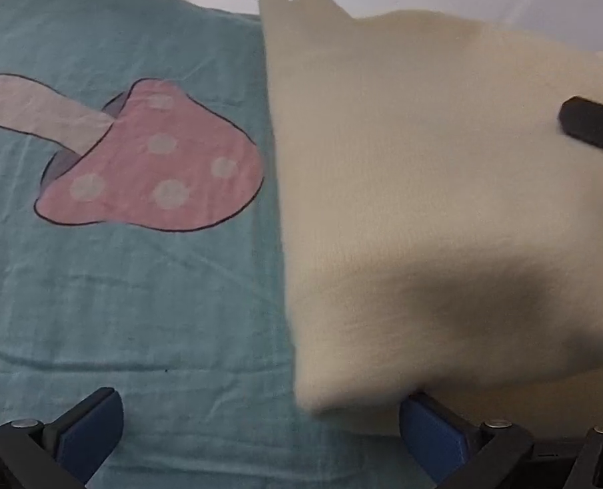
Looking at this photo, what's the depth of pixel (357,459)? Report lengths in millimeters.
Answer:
166
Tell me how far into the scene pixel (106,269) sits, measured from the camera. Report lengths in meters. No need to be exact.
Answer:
0.17
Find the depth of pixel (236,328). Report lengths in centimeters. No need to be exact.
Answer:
18
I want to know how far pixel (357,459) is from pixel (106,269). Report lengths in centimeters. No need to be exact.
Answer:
11
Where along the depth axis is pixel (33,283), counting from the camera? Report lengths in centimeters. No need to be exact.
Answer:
16
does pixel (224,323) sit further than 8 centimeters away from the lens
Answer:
Yes
